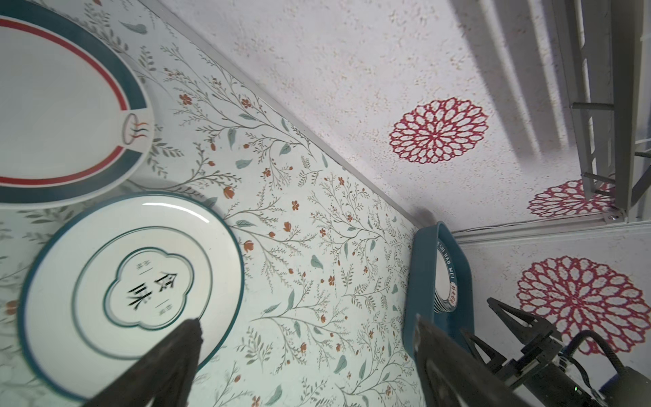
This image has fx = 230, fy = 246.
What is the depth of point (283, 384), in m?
0.306
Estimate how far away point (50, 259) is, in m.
0.183
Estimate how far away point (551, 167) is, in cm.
47.0
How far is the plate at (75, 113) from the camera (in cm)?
22.5
